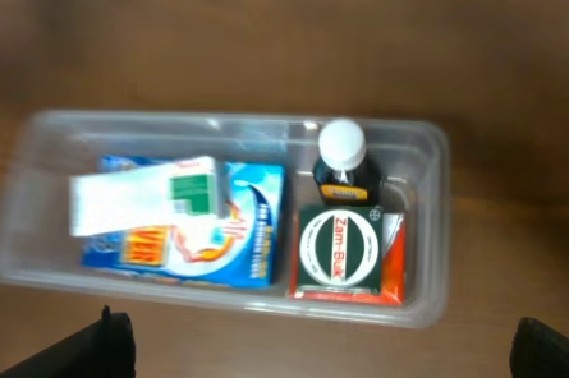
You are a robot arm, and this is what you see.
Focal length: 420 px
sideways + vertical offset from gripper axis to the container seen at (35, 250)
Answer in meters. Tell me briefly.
Move the gripper 0.227 meters left and 0.101 meters down.
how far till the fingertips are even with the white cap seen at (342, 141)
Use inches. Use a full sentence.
In the pointing direction, the distance still to close between the jaws and the white cap seen at (342, 141) is 7.8 inches.
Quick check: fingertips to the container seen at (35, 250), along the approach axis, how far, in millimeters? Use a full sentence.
For the fingertips to be even with the container seen at (35, 250), the arm must advance 202 millimeters.
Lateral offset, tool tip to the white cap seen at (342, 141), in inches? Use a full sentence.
Compared with the fingertips, the white cap seen at (342, 141) sits off to the side by 0.5 inches right.
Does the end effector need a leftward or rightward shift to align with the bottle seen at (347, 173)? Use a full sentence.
To center on the bottle seen at (347, 173), the arm must translate right.
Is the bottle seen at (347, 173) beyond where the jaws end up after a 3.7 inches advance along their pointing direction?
Yes
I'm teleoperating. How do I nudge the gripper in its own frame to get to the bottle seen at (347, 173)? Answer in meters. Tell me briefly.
You'd move 0.016 meters right, 0.036 meters down and 0.206 meters forward.
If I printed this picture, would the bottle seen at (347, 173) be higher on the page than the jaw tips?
Yes.
